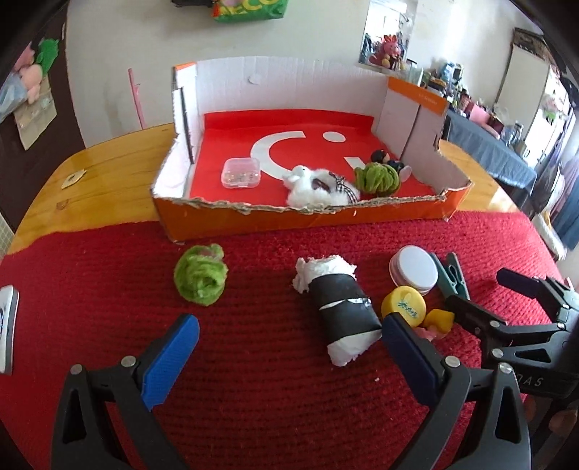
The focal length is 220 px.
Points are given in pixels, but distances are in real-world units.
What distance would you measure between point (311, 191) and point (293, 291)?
77mm

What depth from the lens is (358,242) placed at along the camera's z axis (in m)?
0.17

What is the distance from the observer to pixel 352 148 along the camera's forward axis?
10.38 inches

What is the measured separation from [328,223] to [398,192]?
100 mm

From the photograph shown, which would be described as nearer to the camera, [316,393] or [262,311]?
[316,393]

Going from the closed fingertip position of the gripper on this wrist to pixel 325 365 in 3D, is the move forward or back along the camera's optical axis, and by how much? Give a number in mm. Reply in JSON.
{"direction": "back", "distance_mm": 20}

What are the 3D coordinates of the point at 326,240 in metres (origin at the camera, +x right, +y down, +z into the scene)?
(0.027, -0.007, 0.163)

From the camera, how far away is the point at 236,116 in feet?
0.84

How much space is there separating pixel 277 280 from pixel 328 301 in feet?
0.13

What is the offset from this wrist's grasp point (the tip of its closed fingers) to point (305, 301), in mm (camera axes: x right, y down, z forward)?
(10, -4, 2)

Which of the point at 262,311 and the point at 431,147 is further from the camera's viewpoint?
the point at 431,147

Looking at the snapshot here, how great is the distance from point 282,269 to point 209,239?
2.27 inches

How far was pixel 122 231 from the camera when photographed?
150 mm

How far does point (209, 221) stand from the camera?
132 mm

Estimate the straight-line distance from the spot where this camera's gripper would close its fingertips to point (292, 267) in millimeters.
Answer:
29

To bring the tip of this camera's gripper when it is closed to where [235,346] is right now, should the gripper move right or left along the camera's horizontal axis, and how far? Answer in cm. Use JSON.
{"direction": "left", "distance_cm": 3.0}

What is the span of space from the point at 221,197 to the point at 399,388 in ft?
0.62

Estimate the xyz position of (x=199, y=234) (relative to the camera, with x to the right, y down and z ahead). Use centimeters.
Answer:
(-6.4, -1.2, 14.7)

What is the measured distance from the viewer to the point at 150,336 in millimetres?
107

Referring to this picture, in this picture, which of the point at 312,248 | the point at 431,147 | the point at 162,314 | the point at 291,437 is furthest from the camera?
the point at 431,147

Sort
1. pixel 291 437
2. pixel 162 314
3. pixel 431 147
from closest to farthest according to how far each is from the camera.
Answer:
pixel 291 437, pixel 162 314, pixel 431 147

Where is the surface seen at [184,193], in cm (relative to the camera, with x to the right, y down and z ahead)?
(-9.4, -5.1, 17.8)

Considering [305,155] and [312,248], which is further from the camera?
[305,155]

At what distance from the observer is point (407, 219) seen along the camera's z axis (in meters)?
0.18

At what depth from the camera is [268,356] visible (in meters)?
0.11

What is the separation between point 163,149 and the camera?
0.24 metres

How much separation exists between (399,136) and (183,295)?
0.32 metres
